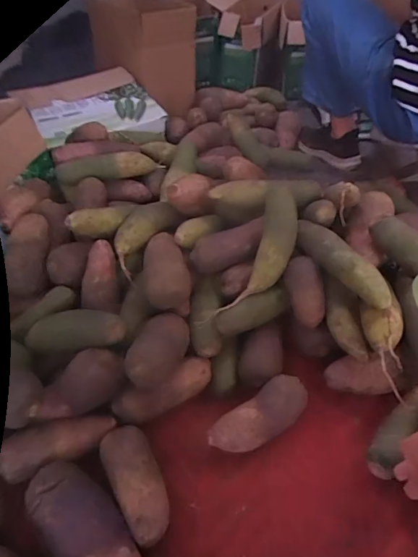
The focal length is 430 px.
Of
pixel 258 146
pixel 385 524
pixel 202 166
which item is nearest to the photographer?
pixel 385 524

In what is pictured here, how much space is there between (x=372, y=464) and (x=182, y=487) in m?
0.26

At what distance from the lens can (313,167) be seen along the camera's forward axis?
126.4cm

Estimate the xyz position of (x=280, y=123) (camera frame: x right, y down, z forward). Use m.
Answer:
(0.223, -0.481, 1.334)

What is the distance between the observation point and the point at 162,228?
82.2cm

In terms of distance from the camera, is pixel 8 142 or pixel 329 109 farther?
pixel 329 109

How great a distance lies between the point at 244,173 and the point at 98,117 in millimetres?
496

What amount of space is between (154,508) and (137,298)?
1.021ft

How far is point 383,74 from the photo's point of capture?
3.059 ft

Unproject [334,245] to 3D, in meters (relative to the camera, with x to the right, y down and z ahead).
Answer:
(0.204, -0.054, 0.701)

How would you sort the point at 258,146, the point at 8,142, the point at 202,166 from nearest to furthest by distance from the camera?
the point at 8,142 → the point at 202,166 → the point at 258,146

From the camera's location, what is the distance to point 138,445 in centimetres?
58.5

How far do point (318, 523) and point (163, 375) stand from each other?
278 mm

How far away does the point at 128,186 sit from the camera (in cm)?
93.2

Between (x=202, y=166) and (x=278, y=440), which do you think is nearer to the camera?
(x=278, y=440)

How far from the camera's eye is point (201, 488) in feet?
1.96

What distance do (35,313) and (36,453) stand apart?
0.742 feet

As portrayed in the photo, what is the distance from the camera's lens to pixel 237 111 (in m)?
1.39

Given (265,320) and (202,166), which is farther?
(202,166)

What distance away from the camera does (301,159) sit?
1264 mm

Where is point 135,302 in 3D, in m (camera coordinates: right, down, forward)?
(-0.121, 0.040, 0.710)

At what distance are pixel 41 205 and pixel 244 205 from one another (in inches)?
15.49

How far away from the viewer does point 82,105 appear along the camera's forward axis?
1.20 meters
